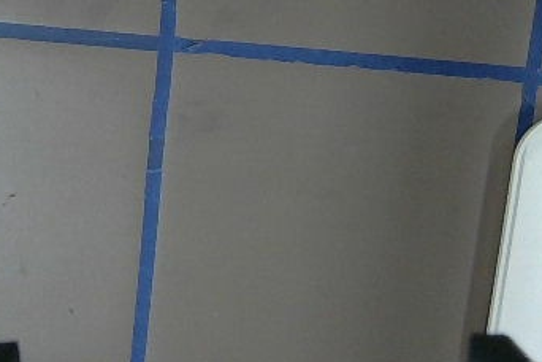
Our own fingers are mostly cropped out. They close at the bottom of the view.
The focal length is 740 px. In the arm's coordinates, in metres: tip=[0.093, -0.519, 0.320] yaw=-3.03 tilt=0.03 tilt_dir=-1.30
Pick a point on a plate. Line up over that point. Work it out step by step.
Plate: pixel (539, 310)
Spot straight below the gripper: (211, 145)
Offset right in the image ~ 0.218 m
Offset up in the image ~ -0.117 m
Image right, in the arm's axes = (cos(yaw), sin(yaw)) = (cos(-3.03), sin(-3.03)) = (-0.994, -0.111)
Image up, in the arm's axes = (-sin(yaw), cos(yaw)) = (0.111, -0.994)
Move = offset right * image right + offset up * image up = 0.218 * (-0.994, -0.111) + (-0.117) * (0.111, -0.994) = (-0.230, 0.092) m
Goal = tip + move = (0.093, -0.519) + (-0.230, 0.092) = (-0.137, -0.427) m
Length of the move = sqrt((-0.230)**2 + 0.092**2) = 0.248 m
Lined up already (within 0.02 m)? 0.248 >= 0.02, so no
